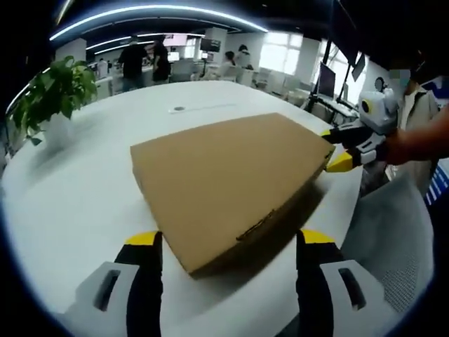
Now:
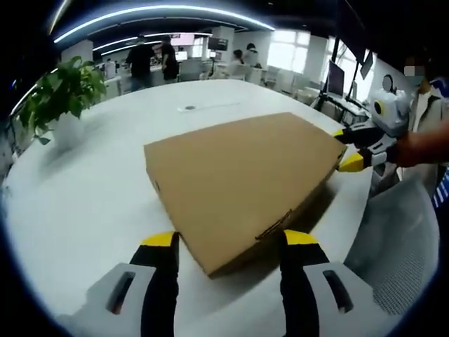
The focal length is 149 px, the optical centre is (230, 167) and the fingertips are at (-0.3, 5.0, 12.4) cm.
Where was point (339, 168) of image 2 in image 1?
[327, 168]
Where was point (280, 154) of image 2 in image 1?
[264, 154]
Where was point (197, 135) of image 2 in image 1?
[184, 136]
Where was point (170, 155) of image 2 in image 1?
[154, 156]
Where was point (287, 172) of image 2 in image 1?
[270, 172]
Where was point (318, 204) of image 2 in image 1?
[303, 204]
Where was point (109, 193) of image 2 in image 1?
[98, 193]
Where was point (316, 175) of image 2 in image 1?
[301, 175]
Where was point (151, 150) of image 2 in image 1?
[138, 151]
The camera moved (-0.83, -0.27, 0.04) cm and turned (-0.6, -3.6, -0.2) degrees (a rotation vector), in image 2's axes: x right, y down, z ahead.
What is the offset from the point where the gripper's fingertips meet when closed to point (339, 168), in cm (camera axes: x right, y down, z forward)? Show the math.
In image 1: (327, 168)
Lens distortion: too large to triangulate
Estimated depth ≈ 19.7 cm
Right of the camera ≈ 18.2 cm
Down from the camera ≈ 0.1 cm
From the fingertips = (right, down, depth) − fingertips = (18.2, 0.1, 19.7) − (-0.3, 5.0, 12.4) = (18.5, -4.9, 7.3) cm
Is that point where the fingertips would close? no
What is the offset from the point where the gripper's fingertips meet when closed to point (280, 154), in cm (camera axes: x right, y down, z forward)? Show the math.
In image 1: (264, 154)
Lens distortion: small
Corrected for the turn = (264, 154) rotated by (0.6, 3.6, 0.2) degrees = (274, 152)
Disparity in x = 274 − 280 = -6 px, too small to triangulate
Estimated depth ≈ 16.5 cm
Right of the camera ≈ 5.9 cm
Down from the camera ≈ -1.5 cm
From the fingertips = (right, down, depth) − fingertips = (5.9, -1.5, 16.5) − (-0.3, 5.0, 12.4) = (6.2, -6.5, 4.1) cm
Is that point where the fingertips would close? no
